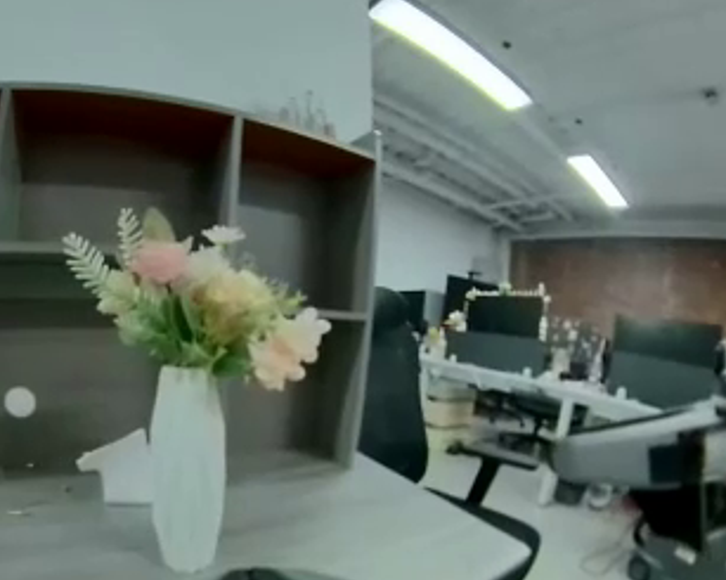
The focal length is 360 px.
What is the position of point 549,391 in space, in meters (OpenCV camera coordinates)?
(1.158, 0.549, 2.159)

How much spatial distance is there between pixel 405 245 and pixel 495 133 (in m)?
1.513

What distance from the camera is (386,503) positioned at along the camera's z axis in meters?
0.483

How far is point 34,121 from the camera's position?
0.373 m

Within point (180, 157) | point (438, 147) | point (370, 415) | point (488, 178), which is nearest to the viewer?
point (180, 157)

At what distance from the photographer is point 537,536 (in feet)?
2.918

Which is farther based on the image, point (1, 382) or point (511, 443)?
point (511, 443)

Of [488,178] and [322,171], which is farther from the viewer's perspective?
[488,178]

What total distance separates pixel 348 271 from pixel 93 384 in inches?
19.01

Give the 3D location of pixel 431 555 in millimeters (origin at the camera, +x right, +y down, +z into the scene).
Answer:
(103, 301, 364)

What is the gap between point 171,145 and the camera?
53.3 centimetres

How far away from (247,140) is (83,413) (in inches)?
20.07

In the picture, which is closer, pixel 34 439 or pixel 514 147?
pixel 34 439

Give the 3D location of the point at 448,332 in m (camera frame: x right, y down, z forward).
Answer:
(0.658, 0.311, 2.880)

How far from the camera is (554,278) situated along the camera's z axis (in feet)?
16.633

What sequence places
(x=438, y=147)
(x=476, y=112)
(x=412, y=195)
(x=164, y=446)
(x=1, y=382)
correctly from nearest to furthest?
(x=164, y=446) < (x=1, y=382) < (x=476, y=112) < (x=438, y=147) < (x=412, y=195)

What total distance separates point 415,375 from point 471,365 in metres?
1.523

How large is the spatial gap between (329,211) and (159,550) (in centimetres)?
63.9

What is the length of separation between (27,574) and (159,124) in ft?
1.972

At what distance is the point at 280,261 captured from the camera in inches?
25.89

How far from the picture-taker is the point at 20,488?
280 millimetres

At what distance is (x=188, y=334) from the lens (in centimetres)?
25.9

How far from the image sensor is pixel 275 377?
27.7cm
